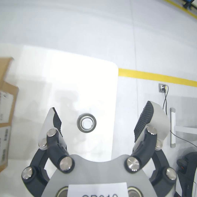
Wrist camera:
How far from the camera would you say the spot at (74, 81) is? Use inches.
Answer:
12 inches.
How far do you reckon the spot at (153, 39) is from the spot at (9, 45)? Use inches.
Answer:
61 inches.
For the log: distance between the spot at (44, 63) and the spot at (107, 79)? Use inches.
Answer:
8 inches.
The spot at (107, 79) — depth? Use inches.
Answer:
13 inches.
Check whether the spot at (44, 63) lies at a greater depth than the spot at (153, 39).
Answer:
No.
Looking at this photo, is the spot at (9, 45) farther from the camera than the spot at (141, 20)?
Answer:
No.
